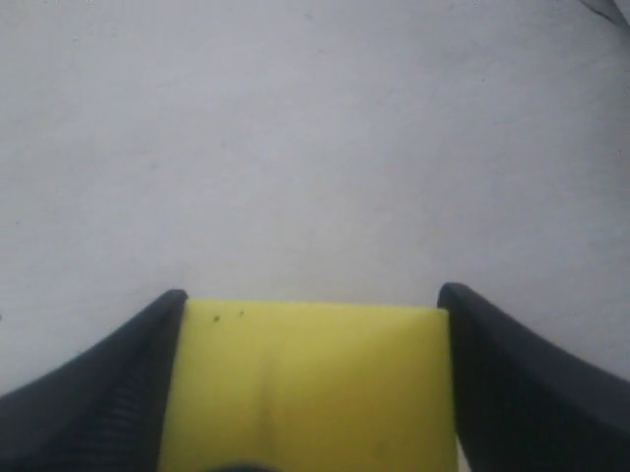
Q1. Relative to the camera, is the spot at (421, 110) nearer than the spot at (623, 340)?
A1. Nope.

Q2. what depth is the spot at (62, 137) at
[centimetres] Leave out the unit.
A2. 22.1

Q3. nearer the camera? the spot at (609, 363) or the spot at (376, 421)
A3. spot at (376, 421)

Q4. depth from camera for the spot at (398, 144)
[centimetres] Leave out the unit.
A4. 19.9

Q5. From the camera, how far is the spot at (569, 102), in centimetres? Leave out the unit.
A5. 19.7

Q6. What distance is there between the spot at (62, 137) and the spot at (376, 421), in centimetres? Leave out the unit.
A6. 21.0

